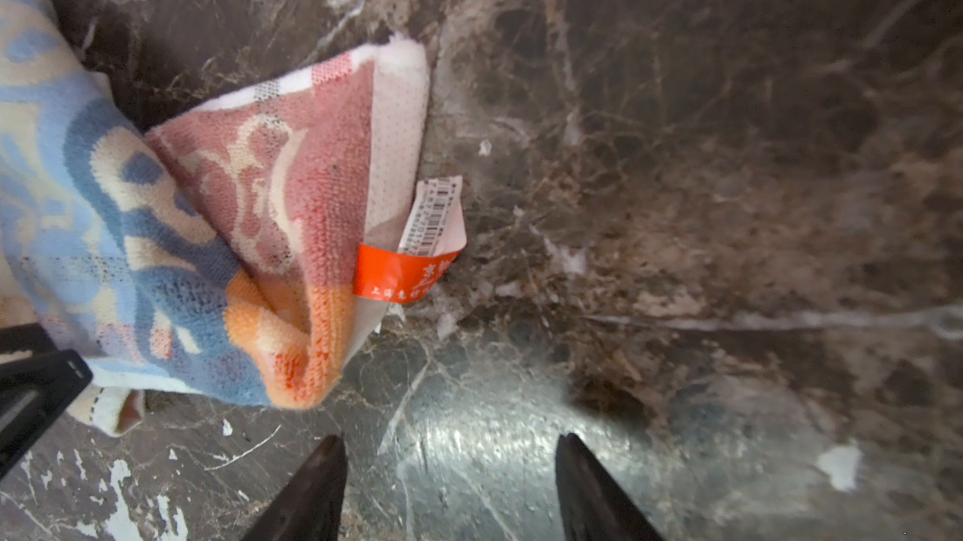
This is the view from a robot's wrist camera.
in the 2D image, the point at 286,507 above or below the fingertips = below
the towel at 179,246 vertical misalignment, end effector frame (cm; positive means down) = -3.4
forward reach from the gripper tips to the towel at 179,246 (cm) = 4.7
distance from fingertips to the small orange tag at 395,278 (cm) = 4.6
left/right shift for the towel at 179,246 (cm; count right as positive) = -8.8
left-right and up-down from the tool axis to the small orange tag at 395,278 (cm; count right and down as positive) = [-1.4, -3.3]
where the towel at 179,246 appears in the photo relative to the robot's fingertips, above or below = above
